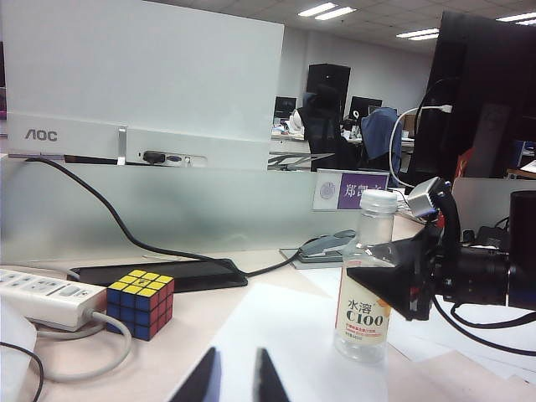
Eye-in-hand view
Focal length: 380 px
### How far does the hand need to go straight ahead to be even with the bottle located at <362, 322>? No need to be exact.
Close to 25 centimetres.

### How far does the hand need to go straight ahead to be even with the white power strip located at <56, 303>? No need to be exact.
Close to 26 centimetres.

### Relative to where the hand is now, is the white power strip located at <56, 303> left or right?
That's left.

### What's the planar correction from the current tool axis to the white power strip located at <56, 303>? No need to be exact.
The in-plane displacement from the gripper axis to the white power strip located at <56, 303> amounts to 24 centimetres to the left and 23 centimetres down.

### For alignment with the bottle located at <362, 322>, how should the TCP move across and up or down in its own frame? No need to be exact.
The in-plane displacement from the gripper axis to the bottle located at <362, 322> amounts to 11 centimetres to the right and 25 centimetres down.

